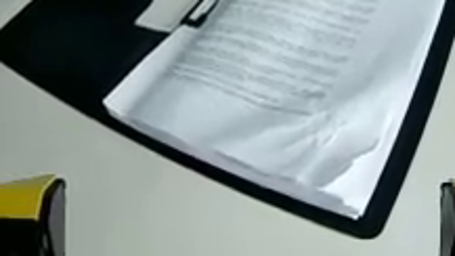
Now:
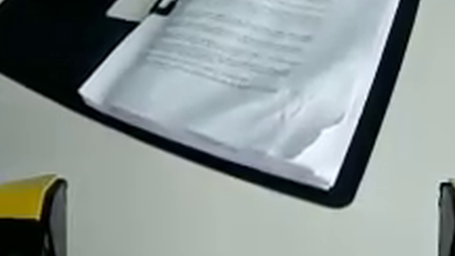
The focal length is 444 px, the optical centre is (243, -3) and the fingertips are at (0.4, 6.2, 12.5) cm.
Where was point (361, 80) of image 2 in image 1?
[396, 107]
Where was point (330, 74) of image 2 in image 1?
[364, 99]
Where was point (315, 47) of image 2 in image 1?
[350, 69]
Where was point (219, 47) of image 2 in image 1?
[250, 64]
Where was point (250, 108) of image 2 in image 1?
[281, 131]
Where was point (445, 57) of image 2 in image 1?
out of view
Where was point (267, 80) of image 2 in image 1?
[299, 103]
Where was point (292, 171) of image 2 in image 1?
[322, 199]
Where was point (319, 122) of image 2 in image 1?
[352, 150]
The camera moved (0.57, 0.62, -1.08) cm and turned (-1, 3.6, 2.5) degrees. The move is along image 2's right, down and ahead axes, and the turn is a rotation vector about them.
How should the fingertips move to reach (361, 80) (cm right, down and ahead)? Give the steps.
In image 1: (396, 107)
Lens distortion: too large to triangulate
Depth ≈ 28.2 cm
Right of the camera ≈ 7.8 cm
Down from the camera ≈ 5.5 cm
Offset = (right, down, depth) - fingertips = (7.8, 5.5, 28.2) - (0.4, 6.2, 12.5) = (7.4, -0.7, 15.7) cm
Between the fingers? no
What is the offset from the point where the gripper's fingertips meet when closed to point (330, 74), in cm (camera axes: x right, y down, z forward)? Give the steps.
In image 1: (364, 99)
Lens distortion: too large to triangulate
Depth ≈ 28.9 cm
Right of the camera ≈ 5.8 cm
Down from the camera ≈ 5.1 cm
Offset = (right, down, depth) - fingertips = (5.8, 5.1, 28.9) - (0.4, 6.2, 12.5) = (5.4, -1.1, 16.4) cm
Between the fingers? no
